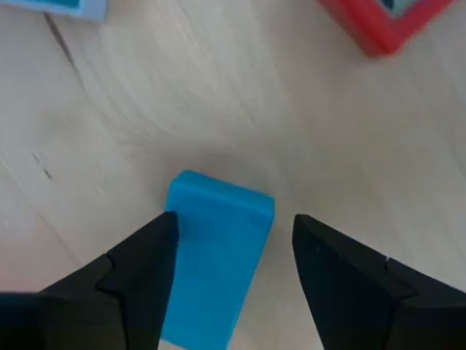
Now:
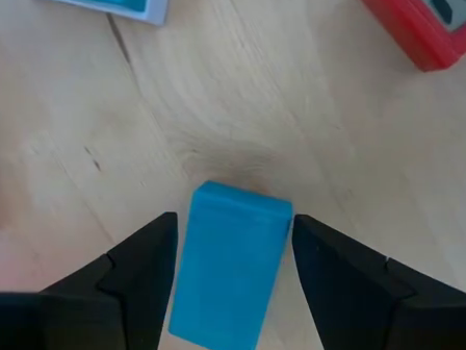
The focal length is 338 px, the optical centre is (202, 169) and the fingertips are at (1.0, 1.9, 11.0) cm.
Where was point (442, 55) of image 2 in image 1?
[388, 42]
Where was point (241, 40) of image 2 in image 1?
[188, 35]
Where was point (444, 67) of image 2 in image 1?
[390, 53]
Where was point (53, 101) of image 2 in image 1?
out of view
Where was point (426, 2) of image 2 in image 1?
out of view
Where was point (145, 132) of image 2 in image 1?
[94, 136]
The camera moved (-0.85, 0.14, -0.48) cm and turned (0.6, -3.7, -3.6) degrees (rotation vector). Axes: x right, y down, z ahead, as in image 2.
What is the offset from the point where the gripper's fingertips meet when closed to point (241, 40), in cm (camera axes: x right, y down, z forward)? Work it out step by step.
Match in image 1: (188, 35)
Lens distortion: small
Without the rotation = (188, 35) rotated by (-0.6, 3.7, 3.6) degrees = (218, 39)
Disparity in x = 218 - 241 = -23 px
Pixels from centre = 218 - 202 = 16 px
Depth = (focal length · move right - pixels from centre · move ahead) / disparity = (338 · (-0.85) - 16 · (-0.48)) / (-23) = (-287.3 - (-7.68)) / (-23) = -279.62 / (-23) = 12.2 cm
Right of the camera = (x - centre x) · depth / focal length = (241 - 202) · 12.2 / 338 = 1.4 cm
Down from the camera = (y - centre y) · depth / focal length = (40 - 169) · 12.2 / 338 = -4.7 cm
Offset = (right, down, depth) - fingertips = (1.4, -4.7, 12.2) - (1.0, 1.9, 11.0) = (0.4, -6.6, 1.2) cm
Between the fingers? no
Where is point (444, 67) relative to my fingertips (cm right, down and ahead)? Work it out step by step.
Match in image 1: (390, 53)
Lens distortion: small
Without the rotation = (390, 53) rotated by (-0.6, 3.7, 3.6) degrees = (426, 66)
Disparity in x = 426 - 444 = -18 px
Pixels from centre = 426 - 202 = 224 px
Depth = (focal length · move right - pixels from centre · move ahead) / disparity = (338 · (-0.85) - 224 · (-0.48)) / (-18) = (-287.3 - (-107.52)) / (-18) = -179.78 / (-18) = 10.0 cm
Right of the camera = (x - centre x) · depth / focal length = (444 - 202) · 10.0 / 338 = 7.2 cm
Down from the camera = (y - centre y) · depth / focal length = (67 - 169) · 10.0 / 338 = -3.0 cm
Offset = (right, down, depth) - fingertips = (7.2, -3.0, 10.0) - (1.0, 1.9, 11.0) = (6.2, -4.9, -1.0) cm
Between the fingers? no
